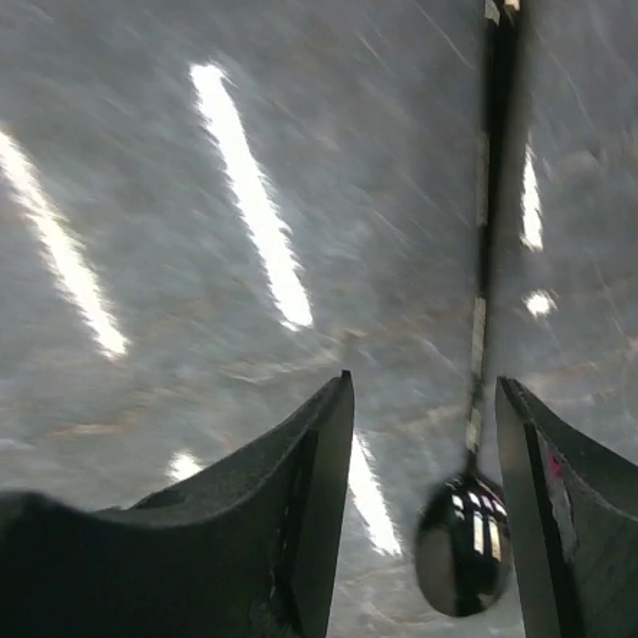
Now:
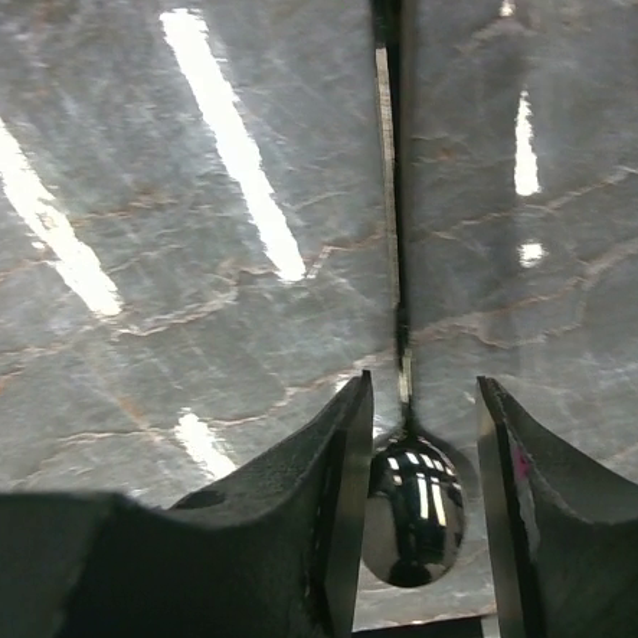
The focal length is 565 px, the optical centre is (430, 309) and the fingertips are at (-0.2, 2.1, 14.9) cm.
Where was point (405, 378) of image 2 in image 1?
[472, 428]
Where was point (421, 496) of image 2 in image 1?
[476, 531]
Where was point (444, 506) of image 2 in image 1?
[499, 542]
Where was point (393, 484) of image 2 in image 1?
[454, 519]
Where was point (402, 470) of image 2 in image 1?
[464, 507]
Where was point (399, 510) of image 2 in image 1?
[458, 543]
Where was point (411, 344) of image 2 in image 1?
[482, 399]
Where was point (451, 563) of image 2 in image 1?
[501, 592]
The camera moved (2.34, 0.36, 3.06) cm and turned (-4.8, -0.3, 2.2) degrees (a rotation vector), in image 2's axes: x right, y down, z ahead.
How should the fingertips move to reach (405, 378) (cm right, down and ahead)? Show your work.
Same point in image 1: (472, 428)
Lens distortion: small
Without the rotation = (472, 428) rotated by (4.8, 0.3, -2.2) degrees = (478, 378)
Shift in x = 478 - 405 = 73 px
Pixels from centre = 478 - 430 = 48 px
Depth = (focal length * move right - pixels from centre * move ahead) / shift = (565 * 2.34 - 48 * 3.06) / 73 = (1322.1 - 146.88) / 73 = 1175.22 / 73 = 16.1 cm
Right of the camera = (x - centre x) * depth / focal length = (405 - 430) * 16.1 / 565 = -0.7 cm
Down from the camera = (y - centre y) * depth / focal length = (378 - 309) * 16.1 / 565 = 2.0 cm
Offset = (right, down, depth) - fingertips = (-0.7, 2.0, 16.1) - (-0.2, 2.1, 14.9) = (-0.5, -0.1, 1.2) cm
Between the fingers? maybe
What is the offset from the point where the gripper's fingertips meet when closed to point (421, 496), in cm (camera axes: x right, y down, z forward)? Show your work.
Same point in image 1: (476, 531)
Lens distortion: small
Without the rotation = (476, 531) rotated by (4.8, 0.3, -2.2) degrees = (485, 476)
Shift in x = 485 - 421 = 64 px
Pixels from centre = 485 - 430 = 55 px
Depth = (focal length * move right - pixels from centre * move ahead) / shift = (565 * 2.34 - 55 * 3.06) / 64 = (1322.1 - 168.3) / 64 = 1153.8 / 64 = 18.0 cm
Right of the camera = (x - centre x) * depth / focal length = (421 - 430) * 18.0 / 565 = -0.3 cm
Down from the camera = (y - centre y) * depth / focal length = (496 - 309) * 18.0 / 565 = 6.0 cm
Offset = (right, down, depth) - fingertips = (-0.3, 6.0, 18.0) - (-0.2, 2.1, 14.9) = (-0.1, 3.9, 3.1) cm
Between the fingers? no
